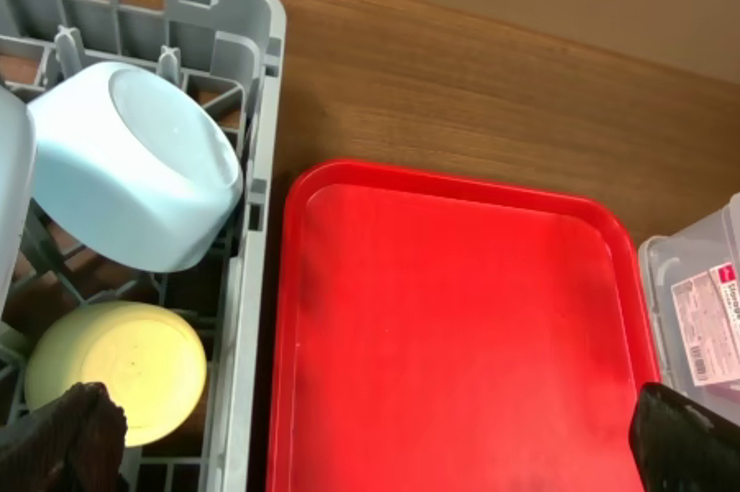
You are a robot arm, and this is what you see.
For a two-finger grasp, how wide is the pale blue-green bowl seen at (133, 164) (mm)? Best guess: 106 mm.
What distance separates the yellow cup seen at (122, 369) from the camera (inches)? The depth is 8.4 in.
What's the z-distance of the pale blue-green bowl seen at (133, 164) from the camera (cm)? Maybe 23.8 cm.
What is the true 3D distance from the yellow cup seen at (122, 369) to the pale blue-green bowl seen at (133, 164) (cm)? It comes to 8.9 cm.
